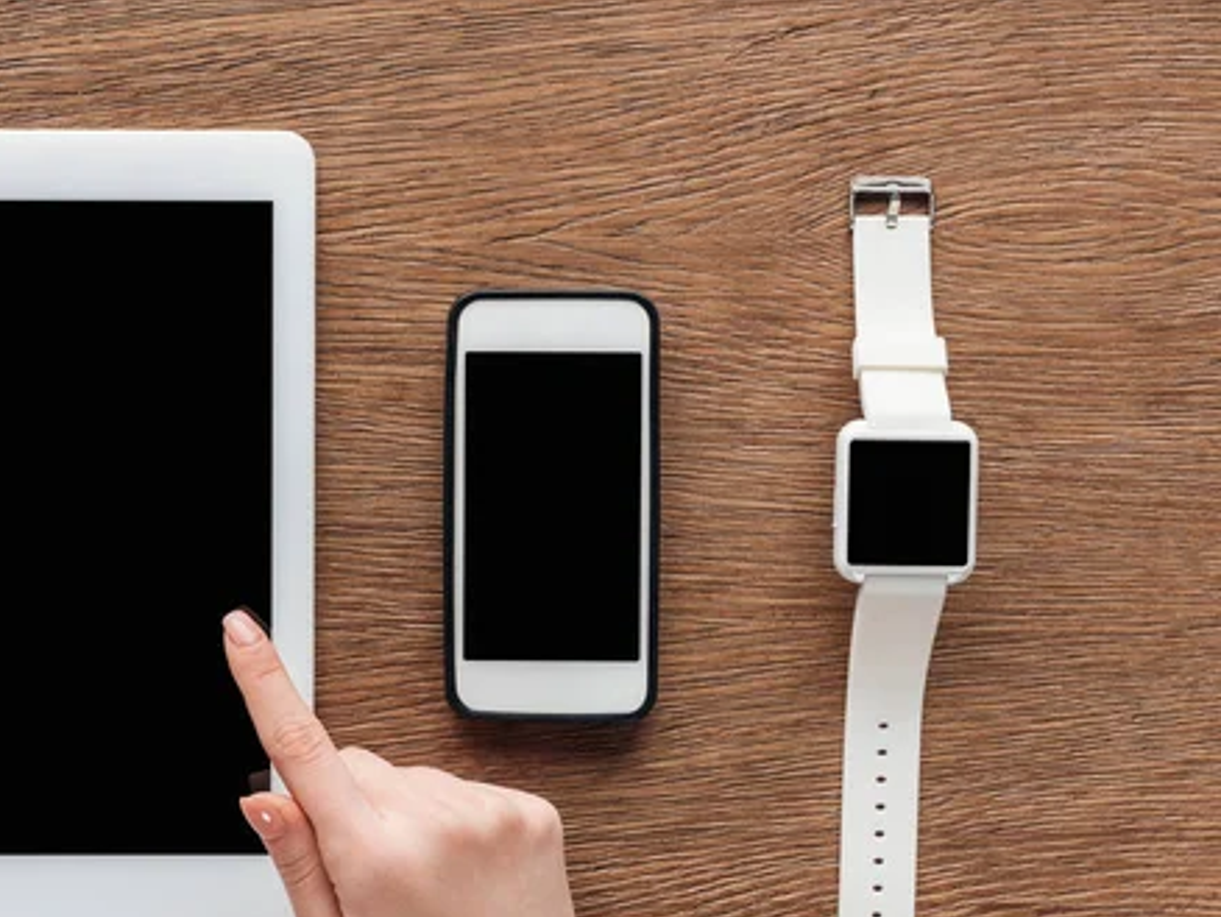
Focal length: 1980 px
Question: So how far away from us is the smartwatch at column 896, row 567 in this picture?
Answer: Looks like 57.2 centimetres.

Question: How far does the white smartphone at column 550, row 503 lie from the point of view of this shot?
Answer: It's 58.0 centimetres away.

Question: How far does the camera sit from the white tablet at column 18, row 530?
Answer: 58.4 centimetres or so.

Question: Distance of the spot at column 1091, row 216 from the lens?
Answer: Roughly 59.1 centimetres.

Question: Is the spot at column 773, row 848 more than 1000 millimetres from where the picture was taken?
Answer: No

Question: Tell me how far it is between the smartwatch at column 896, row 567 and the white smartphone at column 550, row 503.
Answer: About 10.1 centimetres.

